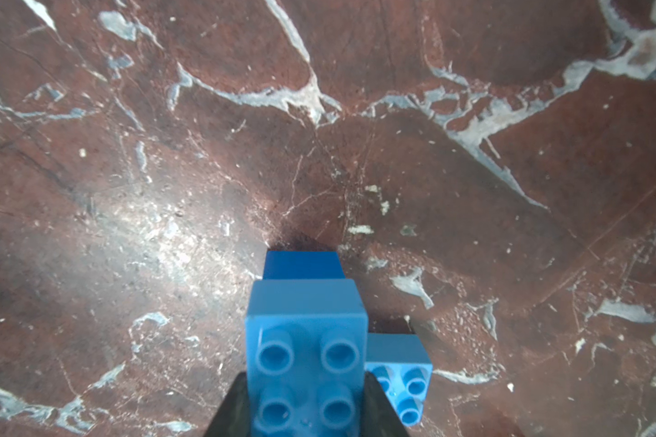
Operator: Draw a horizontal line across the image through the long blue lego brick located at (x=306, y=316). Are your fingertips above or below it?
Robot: below
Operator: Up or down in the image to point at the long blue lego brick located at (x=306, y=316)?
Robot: up
